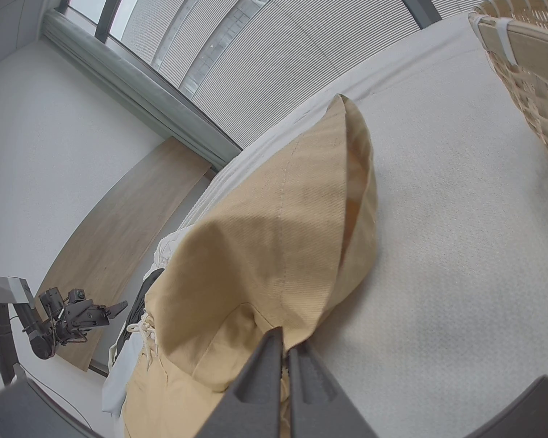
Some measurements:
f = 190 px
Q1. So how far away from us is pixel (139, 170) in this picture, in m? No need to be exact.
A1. 1.03 meters

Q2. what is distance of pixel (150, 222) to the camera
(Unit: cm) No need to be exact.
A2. 98 centimeters

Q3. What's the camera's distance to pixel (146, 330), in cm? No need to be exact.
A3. 28 centimeters

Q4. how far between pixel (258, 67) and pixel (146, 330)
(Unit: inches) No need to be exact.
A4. 50 inches

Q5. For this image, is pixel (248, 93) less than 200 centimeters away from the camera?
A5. yes

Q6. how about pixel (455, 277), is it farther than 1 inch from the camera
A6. yes

